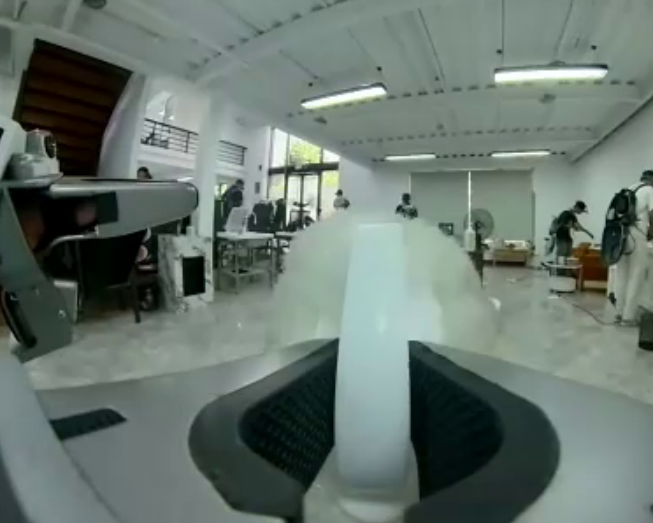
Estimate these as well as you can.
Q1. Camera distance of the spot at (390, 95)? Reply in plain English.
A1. Close to 3.26 meters.

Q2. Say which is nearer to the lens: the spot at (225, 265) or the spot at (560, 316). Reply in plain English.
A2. The spot at (560, 316).

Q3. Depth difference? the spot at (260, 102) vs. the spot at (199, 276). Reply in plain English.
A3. That's about 0.76 meters.

